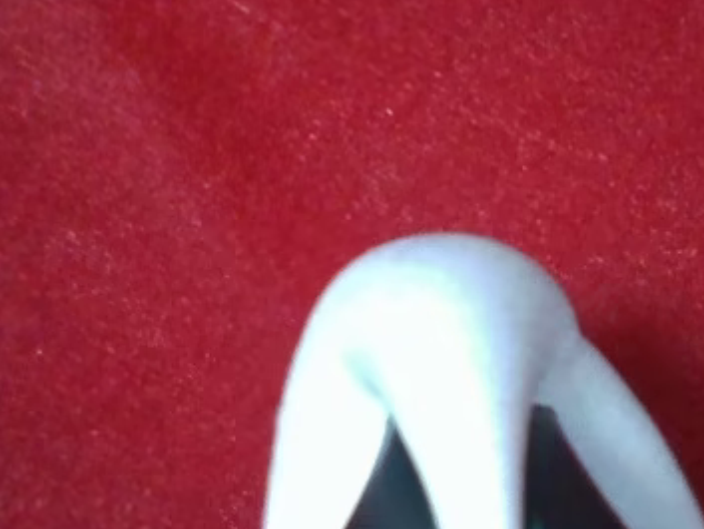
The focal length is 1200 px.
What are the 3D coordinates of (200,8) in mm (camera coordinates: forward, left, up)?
(213, 27, 45)

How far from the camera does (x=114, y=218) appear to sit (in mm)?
223

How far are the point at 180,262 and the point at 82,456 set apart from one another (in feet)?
0.139

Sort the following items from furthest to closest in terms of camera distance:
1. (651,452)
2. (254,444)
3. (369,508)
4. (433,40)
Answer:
(254,444) > (433,40) > (651,452) > (369,508)

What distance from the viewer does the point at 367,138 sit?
0.218 m

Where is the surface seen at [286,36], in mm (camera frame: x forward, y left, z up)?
(214, 12, 41)

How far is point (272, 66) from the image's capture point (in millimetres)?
215

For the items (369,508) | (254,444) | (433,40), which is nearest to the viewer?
(369,508)

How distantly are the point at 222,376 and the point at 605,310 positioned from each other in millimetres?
73

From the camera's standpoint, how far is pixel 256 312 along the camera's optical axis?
22.6 centimetres

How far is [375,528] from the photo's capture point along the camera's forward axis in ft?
0.308

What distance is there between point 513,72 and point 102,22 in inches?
2.89

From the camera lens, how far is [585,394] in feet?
0.464

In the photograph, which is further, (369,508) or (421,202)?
(421,202)

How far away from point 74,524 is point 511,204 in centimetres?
10.3

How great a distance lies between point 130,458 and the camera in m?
0.234

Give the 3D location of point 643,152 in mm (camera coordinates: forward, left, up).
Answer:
(218, -53, 20)

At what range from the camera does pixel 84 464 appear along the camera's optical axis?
23.5 cm

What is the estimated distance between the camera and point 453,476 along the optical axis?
3.96 inches

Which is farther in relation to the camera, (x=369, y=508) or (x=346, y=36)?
(x=346, y=36)

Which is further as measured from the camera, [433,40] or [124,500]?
[124,500]

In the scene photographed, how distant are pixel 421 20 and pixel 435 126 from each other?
0.063 ft

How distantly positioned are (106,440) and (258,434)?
0.093 feet
